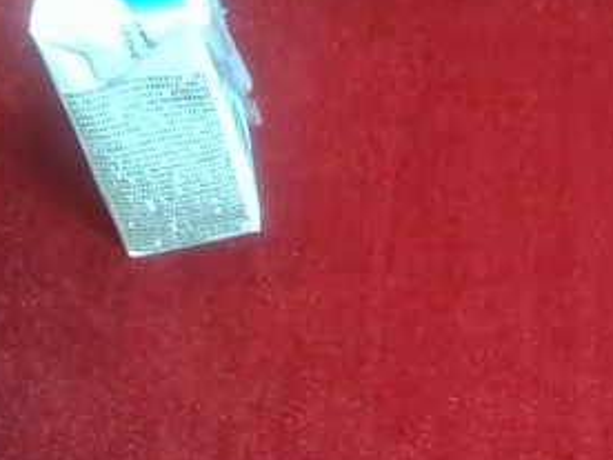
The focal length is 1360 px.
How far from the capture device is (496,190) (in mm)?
428

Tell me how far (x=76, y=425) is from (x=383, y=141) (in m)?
0.130

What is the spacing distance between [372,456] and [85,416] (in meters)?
0.084

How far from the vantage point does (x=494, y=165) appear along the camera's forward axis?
433mm

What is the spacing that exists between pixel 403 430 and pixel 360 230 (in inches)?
2.74

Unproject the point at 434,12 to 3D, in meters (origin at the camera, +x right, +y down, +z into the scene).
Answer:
(0.044, -0.076, 0.472)

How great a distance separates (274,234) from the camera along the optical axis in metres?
0.429

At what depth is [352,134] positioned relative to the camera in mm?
447

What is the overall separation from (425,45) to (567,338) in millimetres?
122

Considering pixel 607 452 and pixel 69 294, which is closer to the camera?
pixel 607 452

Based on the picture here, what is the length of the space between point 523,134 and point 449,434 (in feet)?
0.355

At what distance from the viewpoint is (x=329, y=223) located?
42.9 centimetres

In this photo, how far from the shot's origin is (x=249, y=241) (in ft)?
1.406

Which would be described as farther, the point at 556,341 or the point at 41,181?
the point at 41,181

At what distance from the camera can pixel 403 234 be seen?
16.67 inches

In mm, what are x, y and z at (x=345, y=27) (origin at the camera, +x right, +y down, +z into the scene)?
(13, -70, 472)

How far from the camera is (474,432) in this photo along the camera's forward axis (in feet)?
1.261

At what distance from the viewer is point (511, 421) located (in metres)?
0.385

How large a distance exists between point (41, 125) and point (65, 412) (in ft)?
0.348

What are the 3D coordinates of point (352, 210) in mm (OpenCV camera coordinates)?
(14, -6, 430)

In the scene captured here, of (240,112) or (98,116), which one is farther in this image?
(240,112)
